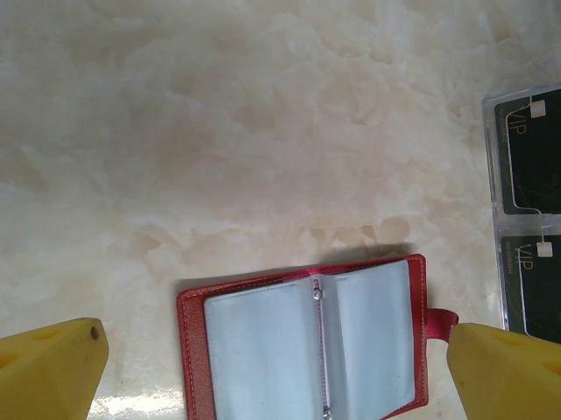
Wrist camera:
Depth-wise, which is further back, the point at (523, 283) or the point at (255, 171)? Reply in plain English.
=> The point at (523, 283) is more distant.
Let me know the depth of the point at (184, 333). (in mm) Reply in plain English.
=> I'd estimate 171 mm.
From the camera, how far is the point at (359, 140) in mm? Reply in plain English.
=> That's 218 mm.
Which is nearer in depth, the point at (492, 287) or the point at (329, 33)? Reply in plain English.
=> The nearer one is the point at (329, 33).
